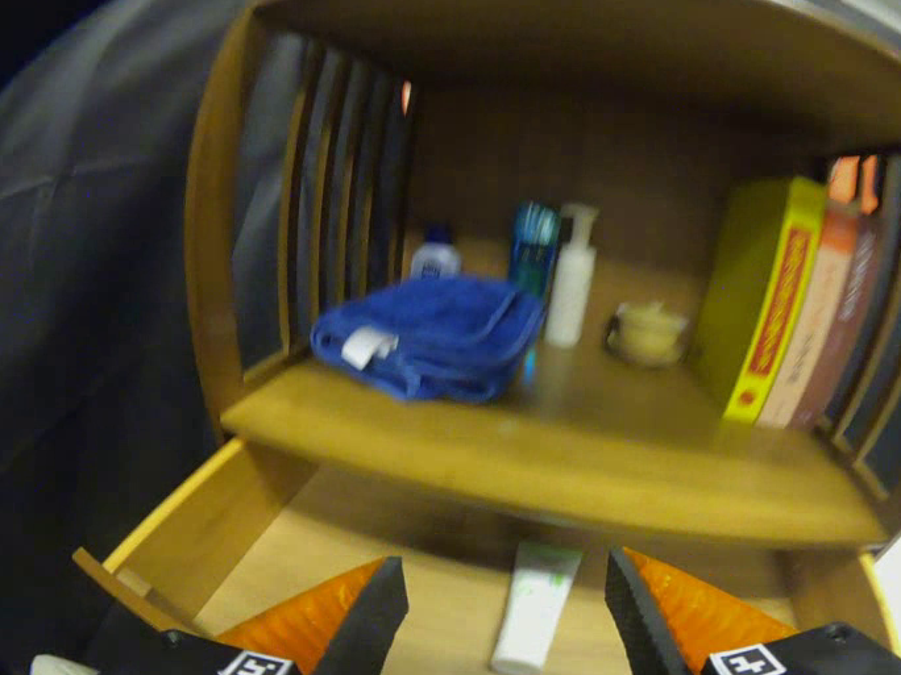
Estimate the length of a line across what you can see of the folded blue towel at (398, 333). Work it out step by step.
Physical size ~ 20.3 cm
Edges: (312, 330), (535, 340)
Apparent size = sqrt((535 - 312)**2 + (340 - 330)**2) = 223 px
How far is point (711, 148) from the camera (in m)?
0.410
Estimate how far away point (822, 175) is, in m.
0.374
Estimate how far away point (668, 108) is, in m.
0.392
